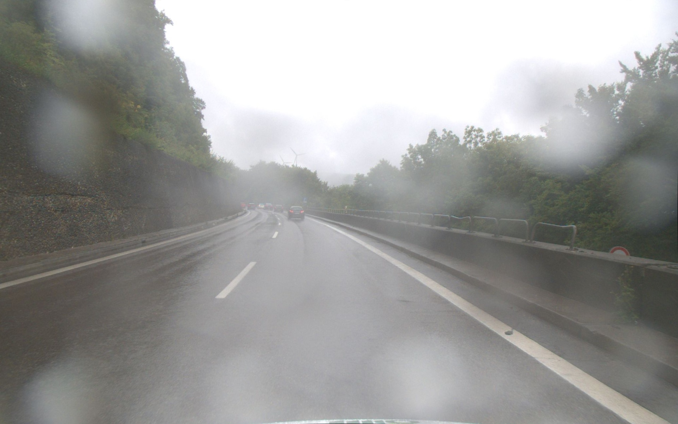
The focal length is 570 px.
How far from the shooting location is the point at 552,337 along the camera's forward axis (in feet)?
23.0

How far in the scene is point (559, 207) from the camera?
3027cm

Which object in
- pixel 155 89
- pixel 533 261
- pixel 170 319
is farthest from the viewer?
pixel 155 89

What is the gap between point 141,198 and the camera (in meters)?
25.6

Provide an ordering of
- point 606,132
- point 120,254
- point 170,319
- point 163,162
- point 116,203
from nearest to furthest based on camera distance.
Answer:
point 170,319, point 120,254, point 116,203, point 606,132, point 163,162

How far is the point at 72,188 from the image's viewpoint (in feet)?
58.7

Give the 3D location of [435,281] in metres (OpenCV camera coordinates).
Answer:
(1.89, 1.44, 11.81)

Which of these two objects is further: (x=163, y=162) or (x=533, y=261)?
(x=163, y=162)

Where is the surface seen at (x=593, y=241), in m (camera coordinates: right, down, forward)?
(12.89, 1.61, 29.58)

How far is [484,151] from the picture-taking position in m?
46.5

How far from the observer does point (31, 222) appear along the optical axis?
14.6 meters

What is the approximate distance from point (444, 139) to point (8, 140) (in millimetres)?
52813

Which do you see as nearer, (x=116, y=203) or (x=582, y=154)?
(x=116, y=203)

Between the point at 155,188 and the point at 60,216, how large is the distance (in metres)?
12.0

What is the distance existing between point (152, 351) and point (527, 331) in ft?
14.9

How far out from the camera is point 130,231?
73.6 feet

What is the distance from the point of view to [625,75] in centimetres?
3205

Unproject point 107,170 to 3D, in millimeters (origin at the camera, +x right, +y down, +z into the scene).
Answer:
(-9012, -1361, 21666)

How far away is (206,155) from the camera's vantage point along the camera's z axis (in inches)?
2093

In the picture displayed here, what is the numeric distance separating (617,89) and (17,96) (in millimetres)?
29679

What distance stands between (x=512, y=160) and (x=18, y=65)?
35993mm

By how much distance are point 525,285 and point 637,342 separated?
158 inches
